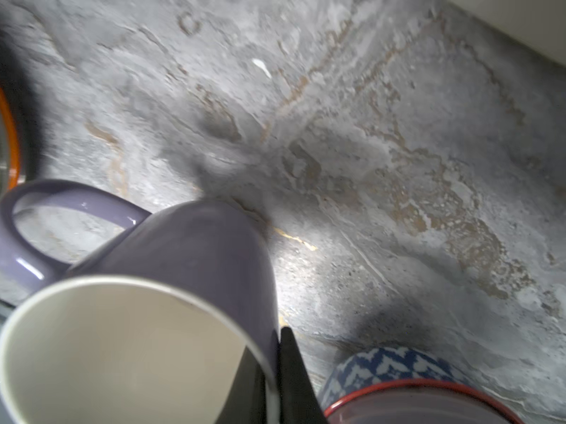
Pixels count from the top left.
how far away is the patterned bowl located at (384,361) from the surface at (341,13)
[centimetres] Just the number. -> 18.1
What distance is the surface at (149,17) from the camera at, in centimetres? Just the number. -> 13.9
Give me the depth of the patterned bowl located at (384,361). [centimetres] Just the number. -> 13.3
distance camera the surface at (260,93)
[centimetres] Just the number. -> 14.5
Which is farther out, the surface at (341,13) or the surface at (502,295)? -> surface at (502,295)
